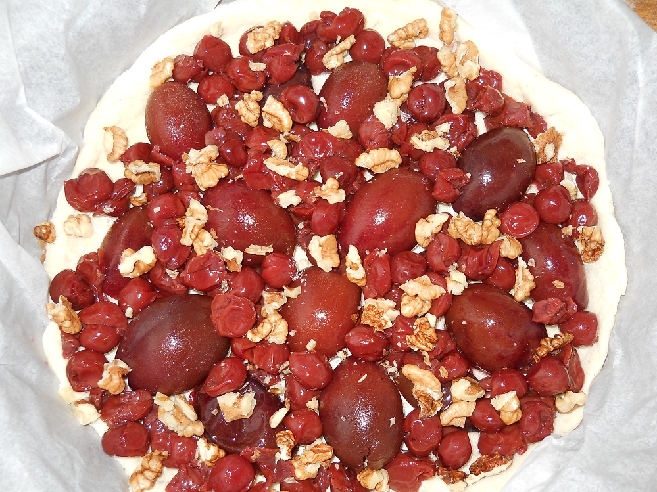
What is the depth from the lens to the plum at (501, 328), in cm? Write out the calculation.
Opposite edges: (452, 299), (531, 357)
Real span across the view ≈ 4.4 cm
Span in the image = √((531 - 452)² + (357 - 299)²) = 98 px
Focal length ≈ 780 px
Distance = focal length × real span / span in the image = 780 × 4.4 / 98 = 35.0 cm
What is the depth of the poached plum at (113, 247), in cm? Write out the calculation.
Opposite edges: (146, 208), (102, 283)
Real span across the view ≈ 4.1 cm
Span in the image = √((146 - 102)² + (283 - 208)²) = 87 px
Distance = focal length × real span / span in the image = 780 × 4.1 / 87 = 36.8 cm
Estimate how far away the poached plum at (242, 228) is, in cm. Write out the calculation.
Opposite edges: (205, 227), (295, 227)
Real span across the view ≈ 4.2 cm
Span in the image = 295 - 205 = 90 px
Distance = focal length × real span / span in the image = 780 × 4.2 / 90 = 36.4 cm
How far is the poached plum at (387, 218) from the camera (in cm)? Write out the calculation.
Opposite edges: (345, 213), (435, 212)
Real span across the view ≈ 4.2 cm
Span in the image = √((435 - 345)² + (213 - 212)²) = 90 px
Distance = focal length × real span / span in the image = 780 × 4.2 / 90 = 36.4 cm
